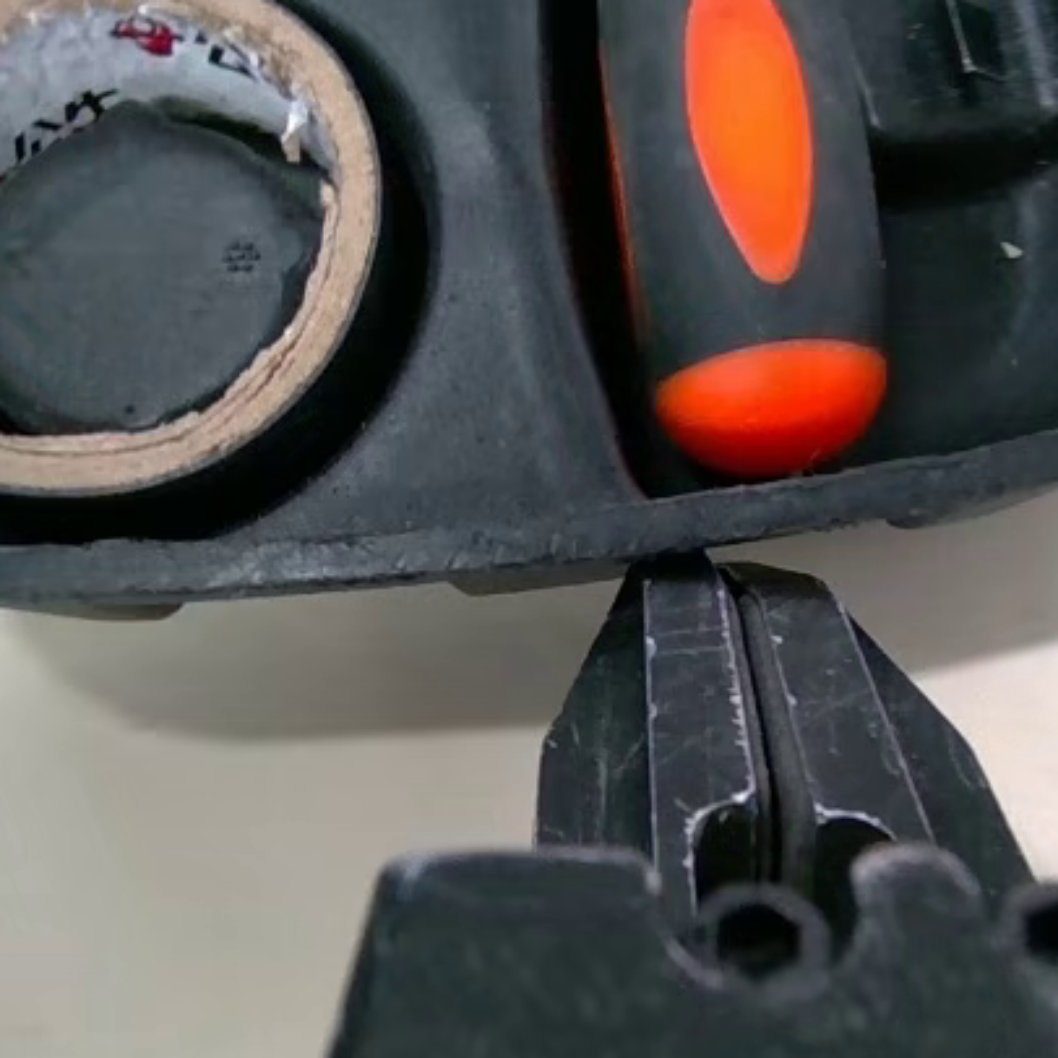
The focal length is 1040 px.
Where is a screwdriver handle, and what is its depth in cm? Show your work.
Pixel: (749, 222)
Edge pixels: (620, 216), (871, 183)
Apparent span = √((871 - 620)² + (216 - 183)²) = 253 px
Physical span ≈ 2.5 cm
Distance = focal length · physical span / apparent span = 1040 · 2.5 / 253 = 10.3 cm
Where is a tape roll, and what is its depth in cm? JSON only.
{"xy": [82, 222], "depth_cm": 10.8}
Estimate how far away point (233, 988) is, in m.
0.102
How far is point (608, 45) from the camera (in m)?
0.102
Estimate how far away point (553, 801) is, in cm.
6.9
